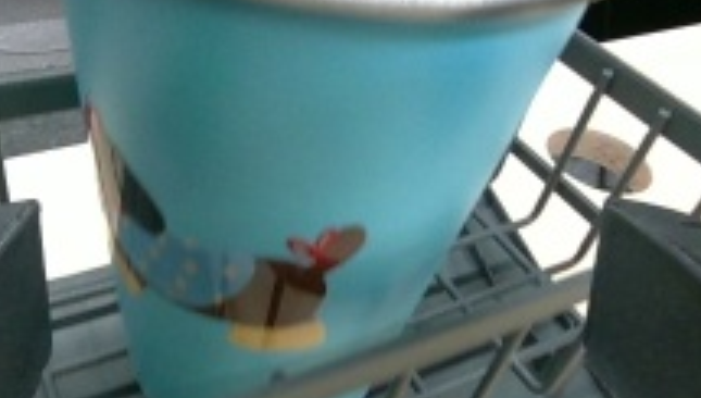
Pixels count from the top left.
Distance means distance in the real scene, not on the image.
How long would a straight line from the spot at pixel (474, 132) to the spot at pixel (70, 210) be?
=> 20.7 cm
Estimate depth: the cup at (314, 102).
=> 8.1 cm
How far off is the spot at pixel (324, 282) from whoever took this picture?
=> 10.8 cm
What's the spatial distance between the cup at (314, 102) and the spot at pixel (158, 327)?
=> 6.4 cm
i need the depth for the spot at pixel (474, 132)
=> 9.4 cm
